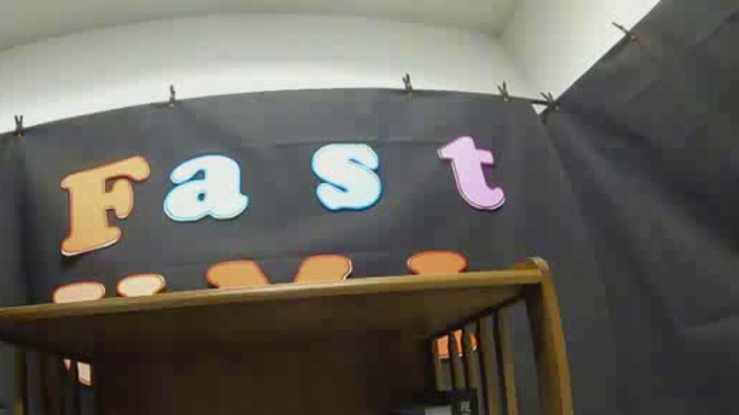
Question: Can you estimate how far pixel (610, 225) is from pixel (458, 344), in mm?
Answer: 1069 mm

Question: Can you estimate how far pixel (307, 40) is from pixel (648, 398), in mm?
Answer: 2464 mm

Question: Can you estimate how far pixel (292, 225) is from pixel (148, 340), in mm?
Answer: 775 mm

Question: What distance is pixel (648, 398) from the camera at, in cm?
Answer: 110.0 cm

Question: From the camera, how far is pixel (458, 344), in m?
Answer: 0.637 m

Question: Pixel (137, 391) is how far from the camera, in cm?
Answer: 60.7 cm

